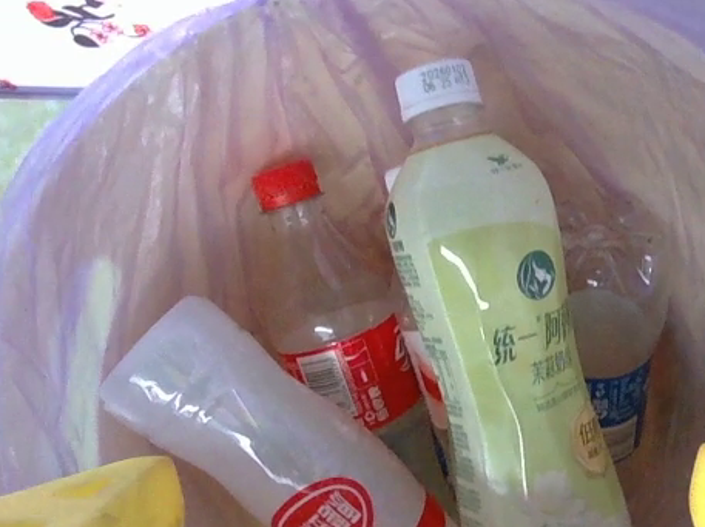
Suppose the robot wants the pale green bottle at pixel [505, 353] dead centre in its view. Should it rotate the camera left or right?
right
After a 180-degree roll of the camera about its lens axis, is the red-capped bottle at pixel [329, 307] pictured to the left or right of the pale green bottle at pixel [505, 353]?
right
